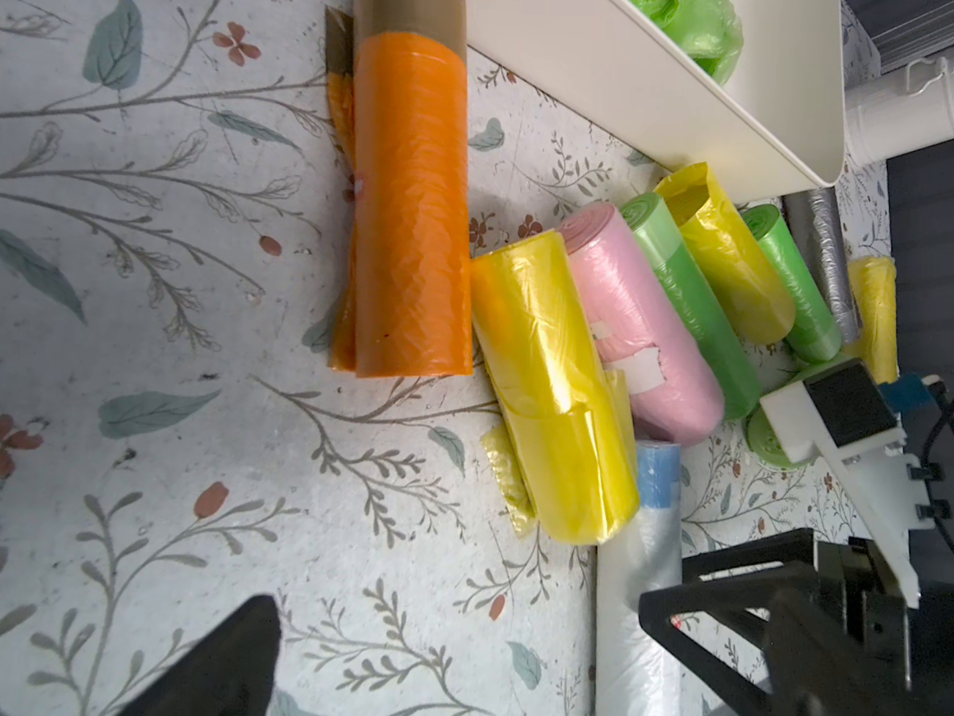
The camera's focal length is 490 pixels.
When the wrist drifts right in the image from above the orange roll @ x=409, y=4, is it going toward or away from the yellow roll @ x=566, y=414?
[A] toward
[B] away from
[A]
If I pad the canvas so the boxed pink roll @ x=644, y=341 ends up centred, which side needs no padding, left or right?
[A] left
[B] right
[A]
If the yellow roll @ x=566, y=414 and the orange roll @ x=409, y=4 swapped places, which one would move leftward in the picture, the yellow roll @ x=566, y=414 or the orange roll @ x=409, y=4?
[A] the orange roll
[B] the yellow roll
[B]
